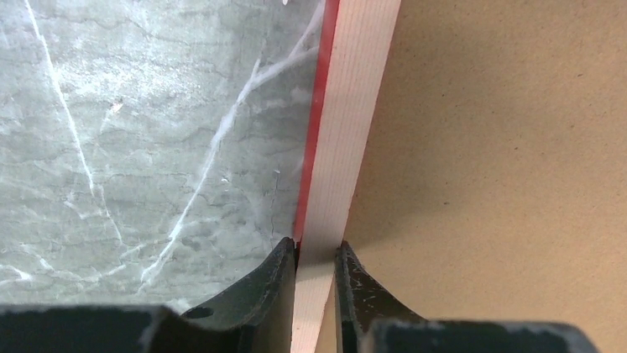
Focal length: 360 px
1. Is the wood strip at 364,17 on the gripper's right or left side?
right
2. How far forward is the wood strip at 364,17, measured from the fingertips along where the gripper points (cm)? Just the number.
2.5
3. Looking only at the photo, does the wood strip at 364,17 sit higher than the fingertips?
yes
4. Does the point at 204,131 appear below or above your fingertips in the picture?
above
